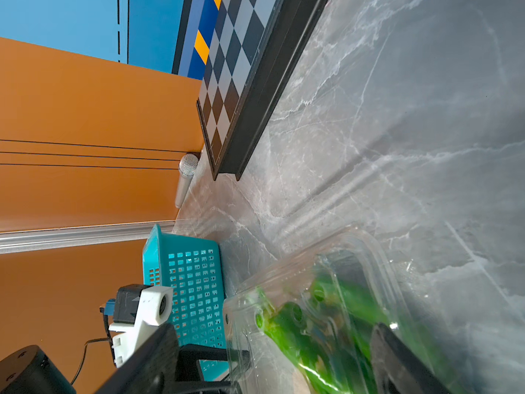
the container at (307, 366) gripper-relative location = right by 2.5 cm, down by 9.4 cm, forward by 4.7 cm
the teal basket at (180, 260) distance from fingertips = 34.5 cm
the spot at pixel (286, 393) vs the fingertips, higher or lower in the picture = lower
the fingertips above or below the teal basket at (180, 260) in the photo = below
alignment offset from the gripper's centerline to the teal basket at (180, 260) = left by 14.9 cm, down by 18.1 cm
